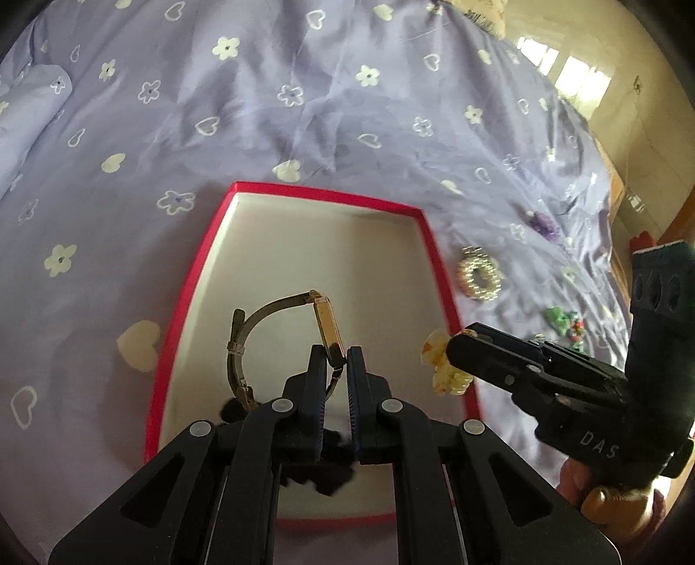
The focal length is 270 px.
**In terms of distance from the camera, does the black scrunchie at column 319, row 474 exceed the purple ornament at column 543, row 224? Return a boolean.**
False

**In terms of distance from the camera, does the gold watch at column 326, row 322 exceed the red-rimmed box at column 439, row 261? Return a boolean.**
False

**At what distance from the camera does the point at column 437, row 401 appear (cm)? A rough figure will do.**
18 centimeters.

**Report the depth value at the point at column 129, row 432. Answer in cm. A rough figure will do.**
12 centimeters.

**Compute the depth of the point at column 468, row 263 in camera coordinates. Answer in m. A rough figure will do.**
0.28 meters.

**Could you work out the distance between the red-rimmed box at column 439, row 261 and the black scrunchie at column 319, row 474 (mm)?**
203 millimeters.

